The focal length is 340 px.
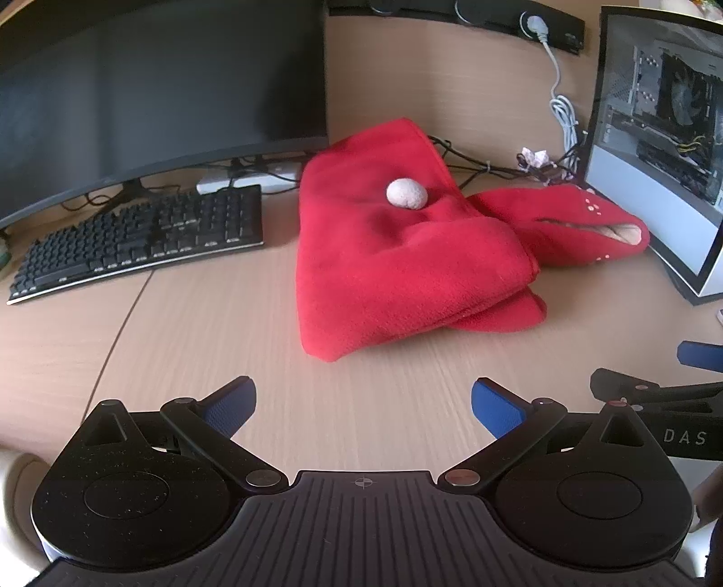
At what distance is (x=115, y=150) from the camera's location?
0.37 meters

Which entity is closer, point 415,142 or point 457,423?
point 457,423

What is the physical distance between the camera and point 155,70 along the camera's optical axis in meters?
0.32

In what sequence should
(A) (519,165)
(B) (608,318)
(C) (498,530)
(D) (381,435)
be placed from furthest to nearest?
(A) (519,165)
(B) (608,318)
(D) (381,435)
(C) (498,530)

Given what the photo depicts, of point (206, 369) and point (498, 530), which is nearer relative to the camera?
point (498, 530)

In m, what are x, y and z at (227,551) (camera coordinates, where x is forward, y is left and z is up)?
(0.042, 0.022, -0.039)

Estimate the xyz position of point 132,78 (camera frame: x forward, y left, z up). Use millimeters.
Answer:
(313, 317, 314)

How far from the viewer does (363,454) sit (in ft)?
0.70

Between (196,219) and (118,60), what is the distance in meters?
0.28

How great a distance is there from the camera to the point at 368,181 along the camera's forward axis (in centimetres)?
41.0

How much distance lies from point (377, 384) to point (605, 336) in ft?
0.81

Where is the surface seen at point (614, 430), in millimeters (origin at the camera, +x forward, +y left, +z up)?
(77, -75, -37)

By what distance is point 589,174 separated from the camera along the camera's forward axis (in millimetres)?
535

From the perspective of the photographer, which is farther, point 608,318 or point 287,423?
point 608,318

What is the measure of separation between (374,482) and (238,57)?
0.48m

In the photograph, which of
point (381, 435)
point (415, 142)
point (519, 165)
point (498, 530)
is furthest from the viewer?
point (519, 165)

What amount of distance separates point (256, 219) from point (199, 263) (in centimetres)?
8.8

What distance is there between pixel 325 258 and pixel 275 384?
116mm

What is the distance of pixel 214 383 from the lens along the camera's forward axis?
0.819 feet

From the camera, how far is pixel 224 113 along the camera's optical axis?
382mm

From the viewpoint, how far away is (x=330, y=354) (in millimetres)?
239

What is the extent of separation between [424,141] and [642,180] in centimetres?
39.8

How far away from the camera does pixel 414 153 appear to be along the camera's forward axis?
1.436 feet
